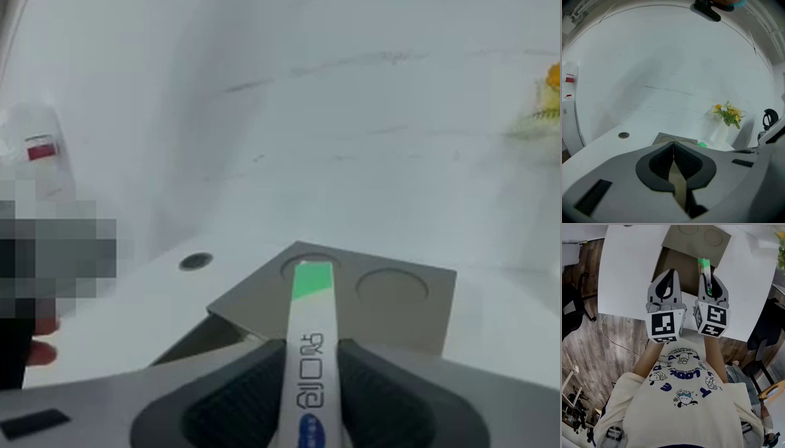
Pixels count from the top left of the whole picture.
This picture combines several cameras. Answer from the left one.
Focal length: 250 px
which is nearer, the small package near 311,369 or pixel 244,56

small package near 311,369

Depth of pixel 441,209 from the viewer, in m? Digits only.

0.318

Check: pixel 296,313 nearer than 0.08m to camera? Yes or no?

no

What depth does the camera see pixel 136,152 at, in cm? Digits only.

63.6

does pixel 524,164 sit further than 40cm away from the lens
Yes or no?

no

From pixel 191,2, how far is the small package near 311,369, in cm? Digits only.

59.0

